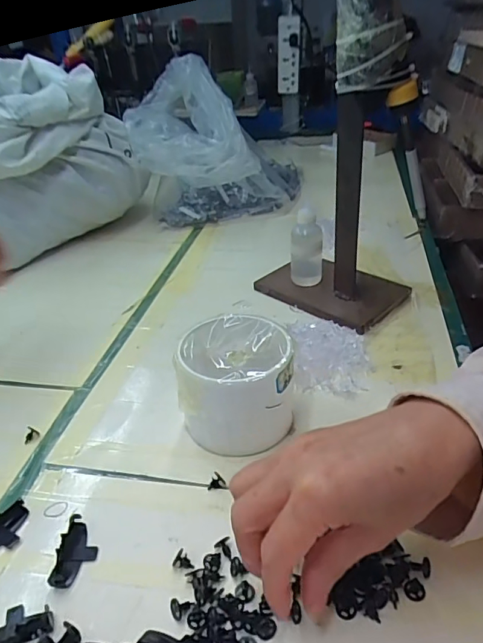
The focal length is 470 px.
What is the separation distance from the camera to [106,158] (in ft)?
2.138

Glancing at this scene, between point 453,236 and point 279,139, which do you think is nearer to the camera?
point 453,236

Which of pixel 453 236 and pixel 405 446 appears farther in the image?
pixel 453 236

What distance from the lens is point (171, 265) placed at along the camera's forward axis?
627 mm

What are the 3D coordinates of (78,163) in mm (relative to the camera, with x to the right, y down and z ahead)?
(-219, -213, 636)

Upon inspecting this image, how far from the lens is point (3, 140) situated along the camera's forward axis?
1.826 feet

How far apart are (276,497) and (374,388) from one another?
0.199m

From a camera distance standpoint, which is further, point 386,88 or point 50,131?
point 50,131

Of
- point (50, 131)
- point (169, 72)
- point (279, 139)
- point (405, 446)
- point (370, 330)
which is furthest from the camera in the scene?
point (279, 139)

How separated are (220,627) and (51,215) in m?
0.545

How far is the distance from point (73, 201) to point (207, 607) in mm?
543

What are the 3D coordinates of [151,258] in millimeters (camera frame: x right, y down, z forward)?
(-126, -89, 667)

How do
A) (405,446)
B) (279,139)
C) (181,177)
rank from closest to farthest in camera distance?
(405,446) < (181,177) < (279,139)

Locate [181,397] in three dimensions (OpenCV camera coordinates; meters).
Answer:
(-0.045, 0.057, 0.352)

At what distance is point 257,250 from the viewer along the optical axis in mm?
658

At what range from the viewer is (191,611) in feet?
0.846

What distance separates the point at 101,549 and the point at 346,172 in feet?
1.243

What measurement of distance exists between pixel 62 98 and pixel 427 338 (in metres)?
0.523

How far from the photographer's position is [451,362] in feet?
1.402

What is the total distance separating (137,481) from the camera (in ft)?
1.112

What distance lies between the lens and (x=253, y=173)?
683mm

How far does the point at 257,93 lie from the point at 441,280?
3.198ft

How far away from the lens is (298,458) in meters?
0.231
